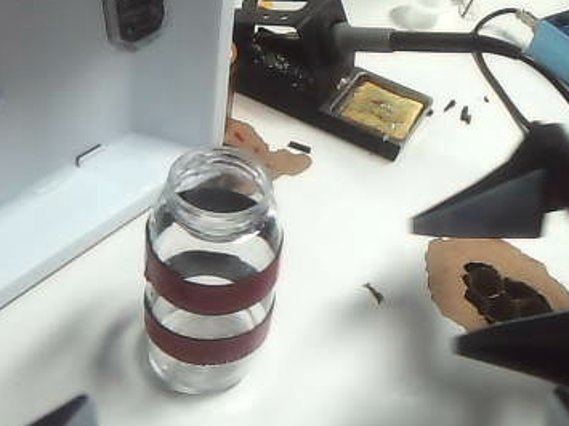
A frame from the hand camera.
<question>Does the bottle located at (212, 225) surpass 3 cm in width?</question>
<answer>yes</answer>
